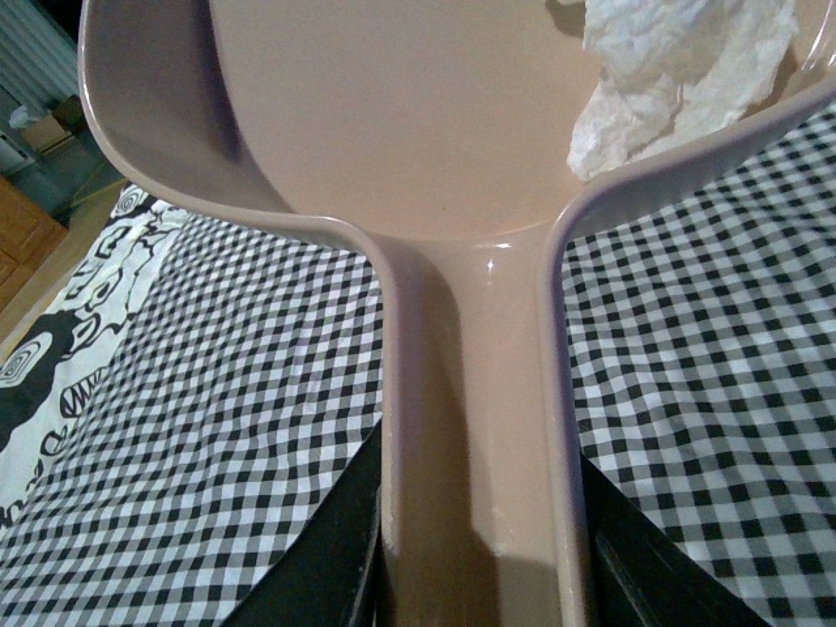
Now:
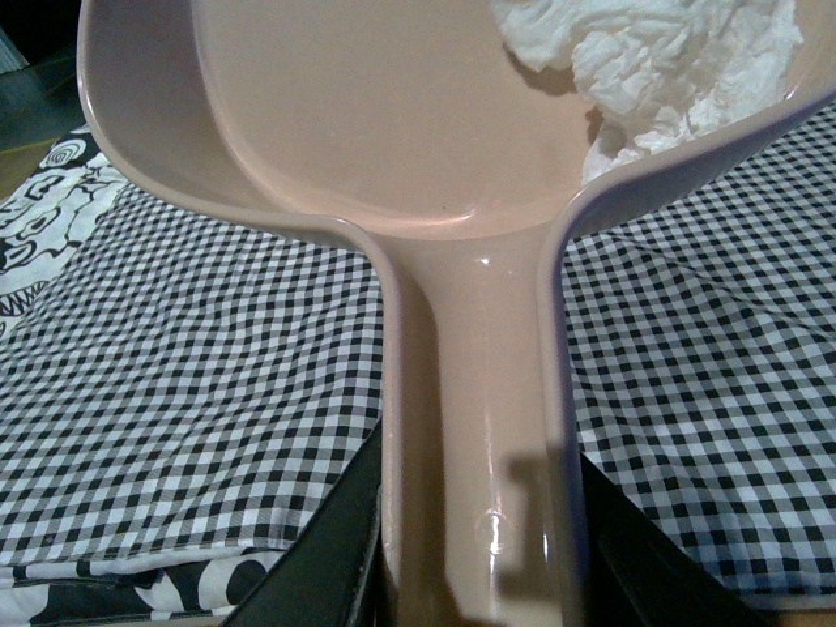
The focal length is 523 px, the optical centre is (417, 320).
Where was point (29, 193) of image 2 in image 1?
[99, 252]
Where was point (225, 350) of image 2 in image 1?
[284, 517]
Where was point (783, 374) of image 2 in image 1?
out of view
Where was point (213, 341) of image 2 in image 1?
[268, 500]
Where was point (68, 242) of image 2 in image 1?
[128, 314]
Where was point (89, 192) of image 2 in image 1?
[149, 247]
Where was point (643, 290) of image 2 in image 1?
out of view
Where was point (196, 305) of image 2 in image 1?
[245, 433]
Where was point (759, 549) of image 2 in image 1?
out of view
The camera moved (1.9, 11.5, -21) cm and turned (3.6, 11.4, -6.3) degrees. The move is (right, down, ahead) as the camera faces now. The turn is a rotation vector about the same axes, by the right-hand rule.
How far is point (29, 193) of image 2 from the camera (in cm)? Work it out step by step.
Same point in image 1: (99, 252)
Lens distortion: small
Corrected for the turn = (99, 252) rotated by (-3.6, -11.4, 6.3) degrees = (-52, 231)
Disparity in x = -52 - 29 = -81 px
Pixels from centre = -52 - 417 = -469 px
Depth = (focal length * move right - pixels from centre * move ahead) / disparity = (523 * 1.9 - (-469) * (-21)) / (-81) = (993.7 - 9849) / (-81) = -8855.3 / (-81) = 109.3 cm
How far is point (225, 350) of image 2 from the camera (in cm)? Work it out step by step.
Same point in image 1: (284, 517)
Lens distortion: small
Corrected for the turn = (284, 517) rotated by (-3.6, -11.4, 6.3) degrees = (134, 550)
Disparity in y = 550 - 350 = 200 px
Pixels from centre = 550 - 320 = 230 px
Depth = (focal length * move down - pixels from centre * move ahead) / disparity = (523 * 11.5 - 230 * (-21)) / 200 = (6014.5 - (-4830)) / 200 = 10844.5 / 200 = 54.2 cm
